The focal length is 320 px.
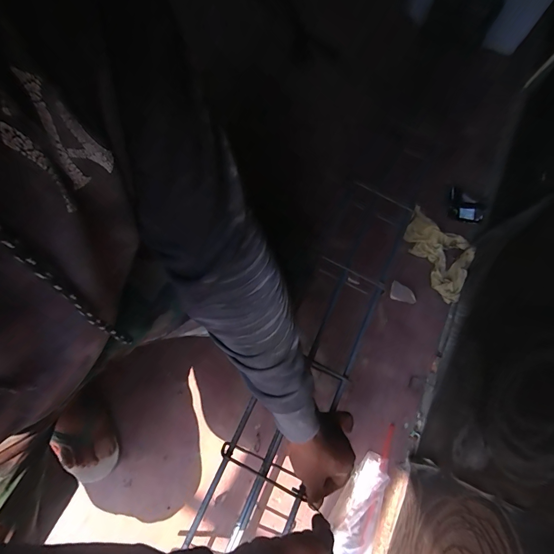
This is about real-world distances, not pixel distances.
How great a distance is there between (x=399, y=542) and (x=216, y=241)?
2.166 feet

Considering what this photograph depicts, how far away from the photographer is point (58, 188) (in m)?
0.181

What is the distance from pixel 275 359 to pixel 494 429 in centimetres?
38.9

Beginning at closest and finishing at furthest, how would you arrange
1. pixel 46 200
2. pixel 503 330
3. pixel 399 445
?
pixel 46 200 < pixel 503 330 < pixel 399 445

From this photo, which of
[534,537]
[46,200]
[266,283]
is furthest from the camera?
[534,537]

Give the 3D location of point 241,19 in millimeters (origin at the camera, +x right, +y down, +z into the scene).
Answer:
(-125, -911, 1145)

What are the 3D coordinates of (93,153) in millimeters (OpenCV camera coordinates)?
(-108, -73, 191)

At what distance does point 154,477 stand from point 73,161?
0.664 metres

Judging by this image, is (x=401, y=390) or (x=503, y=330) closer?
(x=503, y=330)

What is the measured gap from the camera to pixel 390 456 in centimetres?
67.8

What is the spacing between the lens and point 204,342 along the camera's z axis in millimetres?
710

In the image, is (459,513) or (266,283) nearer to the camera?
(266,283)

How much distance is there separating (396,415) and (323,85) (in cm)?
108.2

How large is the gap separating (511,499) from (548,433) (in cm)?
9.7

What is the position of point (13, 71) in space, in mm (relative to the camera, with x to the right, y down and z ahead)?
(-122, -95, 149)

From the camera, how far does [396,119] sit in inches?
45.64

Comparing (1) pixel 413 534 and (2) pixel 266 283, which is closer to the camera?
(2) pixel 266 283

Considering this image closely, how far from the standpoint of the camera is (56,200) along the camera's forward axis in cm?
18.4

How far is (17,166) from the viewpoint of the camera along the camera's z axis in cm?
16.3

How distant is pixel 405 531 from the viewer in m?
0.590

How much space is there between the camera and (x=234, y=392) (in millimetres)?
695

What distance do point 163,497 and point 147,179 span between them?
0.647 metres

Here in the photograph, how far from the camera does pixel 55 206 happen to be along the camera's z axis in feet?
0.610
